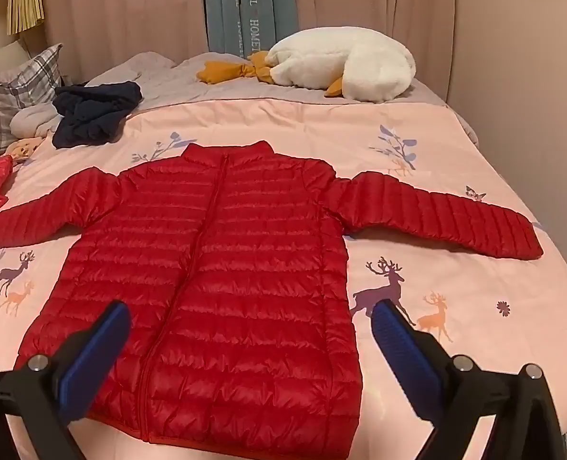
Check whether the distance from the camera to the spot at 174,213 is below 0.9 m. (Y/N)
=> Y
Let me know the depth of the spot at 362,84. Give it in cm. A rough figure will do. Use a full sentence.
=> From the viewpoint of this photo, the spot at 362,84 is 75 cm away.
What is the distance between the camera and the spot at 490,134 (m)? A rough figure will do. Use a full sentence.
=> The z-distance from the camera to the spot at 490,134 is 1.06 m.
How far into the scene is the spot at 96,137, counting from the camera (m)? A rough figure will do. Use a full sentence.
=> The estimated depth of the spot at 96,137 from the camera is 0.71 m.
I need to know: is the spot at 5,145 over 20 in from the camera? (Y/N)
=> Y
